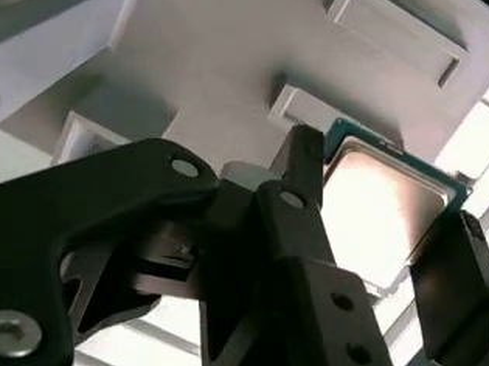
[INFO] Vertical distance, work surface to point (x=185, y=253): 162 millimetres
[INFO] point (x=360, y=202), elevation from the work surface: 125 millimetres
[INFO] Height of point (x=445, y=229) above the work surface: 128 millimetres
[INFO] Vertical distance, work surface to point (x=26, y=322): 201 millimetres
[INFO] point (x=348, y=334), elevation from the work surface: 192 millimetres
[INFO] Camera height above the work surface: 254 millimetres
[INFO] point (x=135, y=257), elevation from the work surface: 166 millimetres
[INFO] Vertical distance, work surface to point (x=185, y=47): 0 millimetres
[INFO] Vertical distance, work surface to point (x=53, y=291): 195 millimetres
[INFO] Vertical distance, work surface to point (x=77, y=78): 0 millimetres
